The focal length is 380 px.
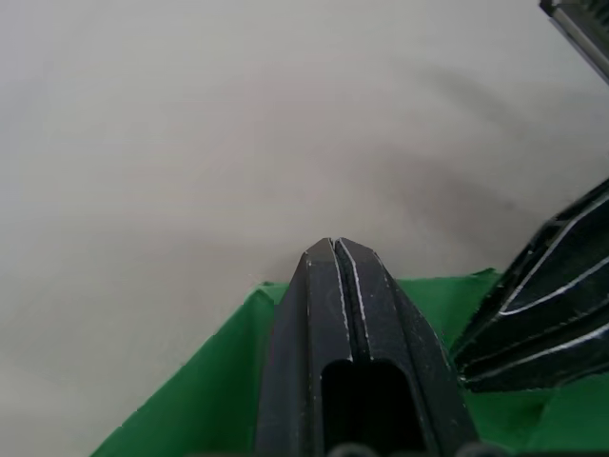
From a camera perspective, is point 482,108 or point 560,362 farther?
point 482,108

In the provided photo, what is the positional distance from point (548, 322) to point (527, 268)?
0.012 m

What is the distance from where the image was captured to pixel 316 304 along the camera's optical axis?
0.065 metres

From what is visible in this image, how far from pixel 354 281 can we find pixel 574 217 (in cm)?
5.2

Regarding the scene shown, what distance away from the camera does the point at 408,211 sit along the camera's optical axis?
12.4cm

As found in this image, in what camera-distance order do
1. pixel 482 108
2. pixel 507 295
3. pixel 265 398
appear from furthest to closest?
pixel 482 108, pixel 507 295, pixel 265 398

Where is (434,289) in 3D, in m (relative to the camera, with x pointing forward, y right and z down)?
(0.098, 0.034, 0.016)

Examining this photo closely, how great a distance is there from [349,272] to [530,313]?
0.040m

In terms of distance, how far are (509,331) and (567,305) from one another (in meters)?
0.012

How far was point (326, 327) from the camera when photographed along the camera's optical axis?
0.202ft

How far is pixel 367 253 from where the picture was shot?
0.261 ft

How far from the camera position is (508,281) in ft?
0.274

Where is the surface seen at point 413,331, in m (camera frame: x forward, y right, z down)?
(0.064, 0.019, 0.018)

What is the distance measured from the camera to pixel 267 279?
11.2 centimetres

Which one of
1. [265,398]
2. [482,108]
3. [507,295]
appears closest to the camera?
[265,398]

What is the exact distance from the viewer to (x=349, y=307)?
0.066m

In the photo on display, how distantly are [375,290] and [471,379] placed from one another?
0.122ft

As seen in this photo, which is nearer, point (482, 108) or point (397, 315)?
point (397, 315)

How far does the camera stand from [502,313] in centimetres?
8.0

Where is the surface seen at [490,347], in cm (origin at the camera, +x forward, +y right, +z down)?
(8.1, 4.1, 2.6)

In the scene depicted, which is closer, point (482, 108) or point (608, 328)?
point (608, 328)

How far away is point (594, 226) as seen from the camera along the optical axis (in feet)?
0.251
